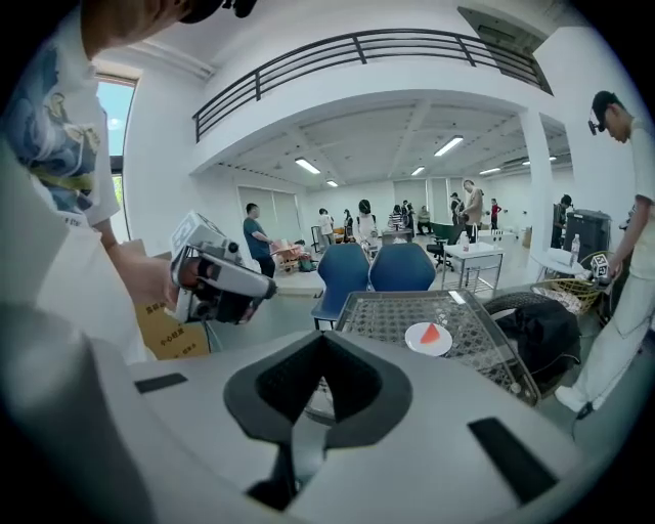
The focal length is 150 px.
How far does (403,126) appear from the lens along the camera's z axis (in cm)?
227.8

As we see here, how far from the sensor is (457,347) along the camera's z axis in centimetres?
37.3

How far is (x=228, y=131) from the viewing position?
1761mm

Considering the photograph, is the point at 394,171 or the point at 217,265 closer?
the point at 217,265

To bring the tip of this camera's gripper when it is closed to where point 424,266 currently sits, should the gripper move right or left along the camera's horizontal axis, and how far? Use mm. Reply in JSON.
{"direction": "right", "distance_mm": 668}

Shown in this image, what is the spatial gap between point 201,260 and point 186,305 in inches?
2.70

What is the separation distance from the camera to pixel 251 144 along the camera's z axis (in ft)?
7.798

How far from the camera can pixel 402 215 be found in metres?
4.238

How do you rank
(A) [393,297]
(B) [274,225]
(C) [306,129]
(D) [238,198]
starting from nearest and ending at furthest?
1. (A) [393,297]
2. (C) [306,129]
3. (D) [238,198]
4. (B) [274,225]

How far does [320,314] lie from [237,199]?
3.747 m

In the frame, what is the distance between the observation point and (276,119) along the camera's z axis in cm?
156.1

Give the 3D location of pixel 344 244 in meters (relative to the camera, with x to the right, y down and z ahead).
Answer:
(0.150, -0.124, 1.333)

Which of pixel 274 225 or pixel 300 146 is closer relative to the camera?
pixel 300 146

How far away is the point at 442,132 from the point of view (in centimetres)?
228.4

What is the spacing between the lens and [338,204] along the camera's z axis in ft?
20.052

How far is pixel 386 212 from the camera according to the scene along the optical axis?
5.824m

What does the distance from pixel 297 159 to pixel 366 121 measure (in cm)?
155.7

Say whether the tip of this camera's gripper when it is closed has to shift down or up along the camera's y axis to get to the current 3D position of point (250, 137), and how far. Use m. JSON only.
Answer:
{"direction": "up", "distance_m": 1.839}

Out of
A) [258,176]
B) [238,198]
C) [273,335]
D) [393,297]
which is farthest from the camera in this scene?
[258,176]

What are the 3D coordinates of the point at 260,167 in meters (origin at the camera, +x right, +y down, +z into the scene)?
(-1.807, -2.469, 3.651)

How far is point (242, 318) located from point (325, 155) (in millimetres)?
4373

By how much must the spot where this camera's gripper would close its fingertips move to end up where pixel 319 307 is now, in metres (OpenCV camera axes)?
(-0.051, 0.341, 1.094)

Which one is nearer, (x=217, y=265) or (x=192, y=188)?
(x=217, y=265)

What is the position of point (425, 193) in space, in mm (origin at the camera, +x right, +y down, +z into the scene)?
(4078, -2678, 5529)

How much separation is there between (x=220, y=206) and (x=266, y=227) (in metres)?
1.799

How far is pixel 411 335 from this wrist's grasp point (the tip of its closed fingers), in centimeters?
51.7

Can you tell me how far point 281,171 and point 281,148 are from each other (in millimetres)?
1568
